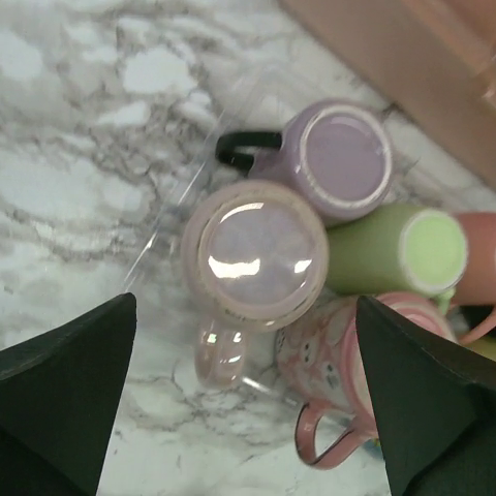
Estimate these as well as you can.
**Question:** Is the claim 'the light green mug seen at 408,247 is not on the left side of the photo' correct?
**Answer:** Yes

**Question:** Scanning the image left to right, which of the light green mug seen at 408,247 or the mauve mug seen at 254,253 would the arm reach last?
**Answer:** The light green mug

